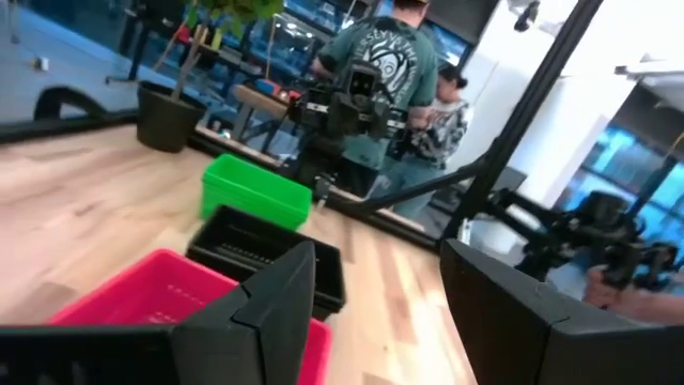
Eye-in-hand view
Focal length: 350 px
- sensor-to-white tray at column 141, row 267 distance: No white tray in view.
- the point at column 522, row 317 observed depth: 63 mm.
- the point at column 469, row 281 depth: 84 mm.
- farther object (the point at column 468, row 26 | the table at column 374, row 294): The point at column 468, row 26.
